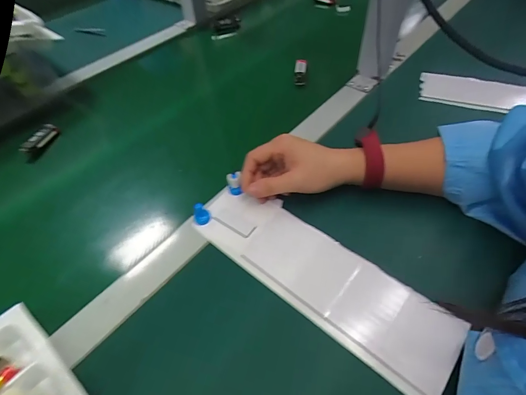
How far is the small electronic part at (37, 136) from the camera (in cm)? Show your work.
Opposite edges: (23, 152), (55, 125)
Actual size ≈ 6.2 cm
Apparent size = √((55 − 23)² + (152 − 125)²) = 42 px
Focal length ≈ 310 px
Distance from the camera = focal length × actual size ÷ apparent size = 310 × 6.2 ÷ 42 = 45.8 cm
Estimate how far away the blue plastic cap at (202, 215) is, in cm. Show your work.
Opposite edges: (200, 203), (200, 225)
Actual size ≈ 2.5 cm
Apparent size = 225 − 203 = 22 px
Distance from the camera = focal length × actual size ÷ apparent size = 310 × 2.5 ÷ 22 = 35.2 cm
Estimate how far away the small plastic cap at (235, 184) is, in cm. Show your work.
Opposite edges: (234, 172), (237, 195)
Actual size ≈ 2.8 cm
Apparent size = √((237 − 234)² + (195 − 172)²) = 23 px
Distance from the camera = focal length × actual size ÷ apparent size = 310 × 2.8 ÷ 23 = 37.7 cm
